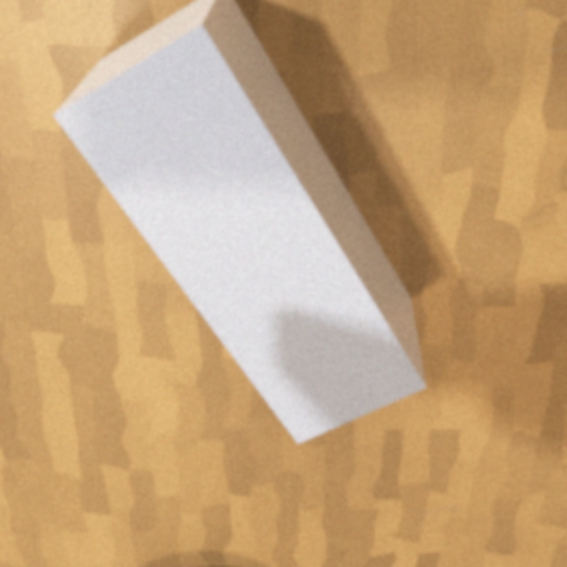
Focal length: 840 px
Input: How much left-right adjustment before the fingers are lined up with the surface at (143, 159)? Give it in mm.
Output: 31 millimeters left.
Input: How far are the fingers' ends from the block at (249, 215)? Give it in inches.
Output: ~3.9 inches.
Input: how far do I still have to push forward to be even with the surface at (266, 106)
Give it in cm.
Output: ~11.1 centimeters.
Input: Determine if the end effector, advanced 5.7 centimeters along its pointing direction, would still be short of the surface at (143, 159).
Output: Yes.
